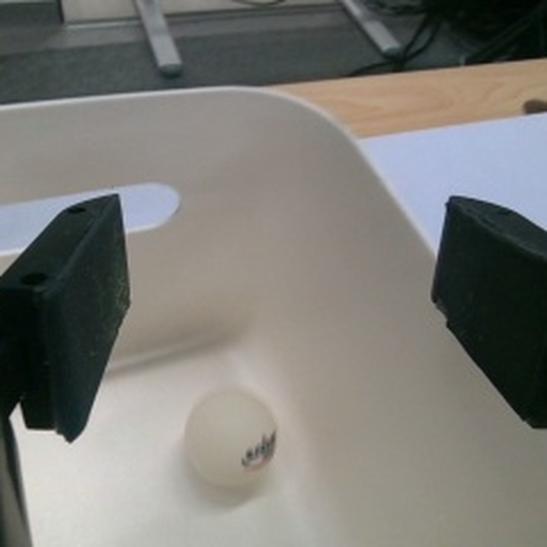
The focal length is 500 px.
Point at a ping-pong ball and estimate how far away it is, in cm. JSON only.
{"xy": [231, 427], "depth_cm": 23.3}
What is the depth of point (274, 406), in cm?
24.2
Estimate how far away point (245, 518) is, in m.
0.219
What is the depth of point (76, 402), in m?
0.084
